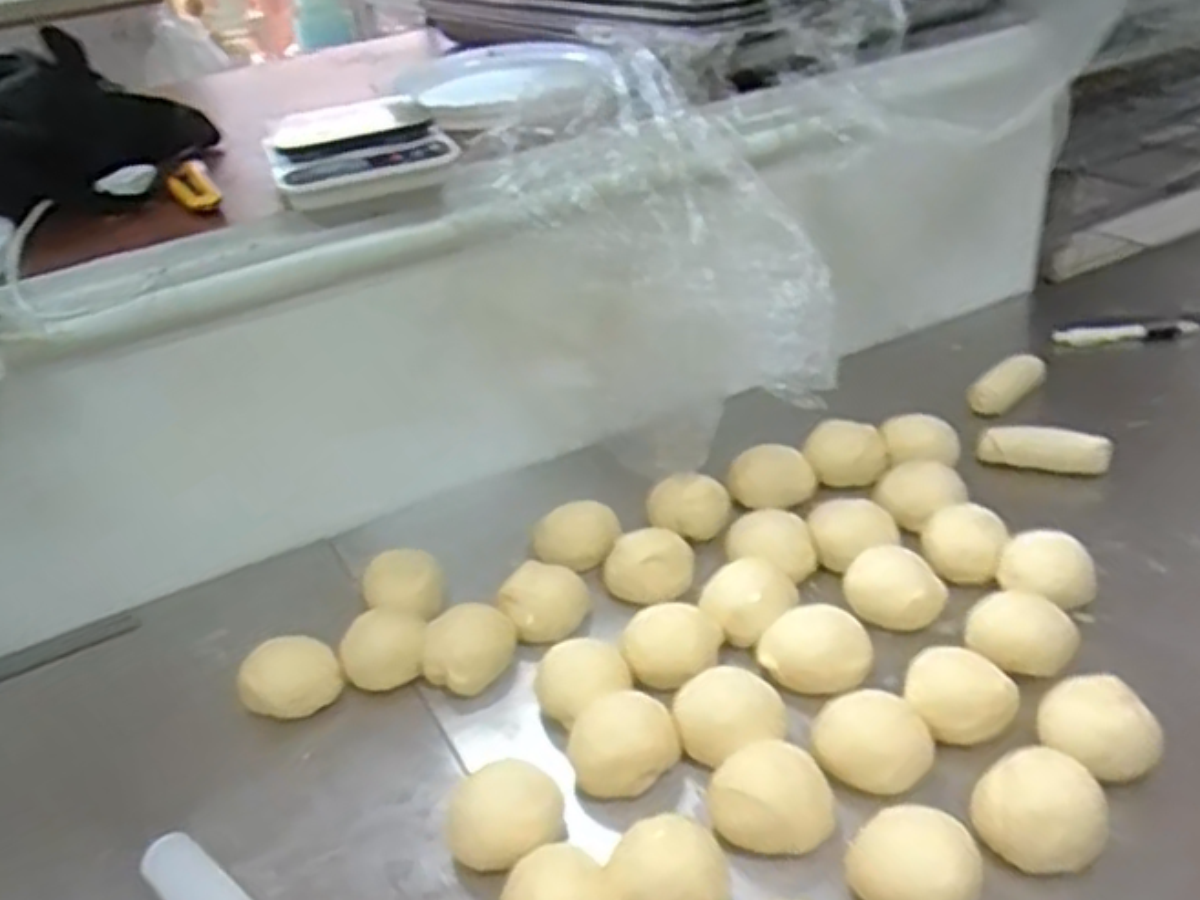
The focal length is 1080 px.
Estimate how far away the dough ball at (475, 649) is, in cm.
73.6
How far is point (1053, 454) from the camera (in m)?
0.874
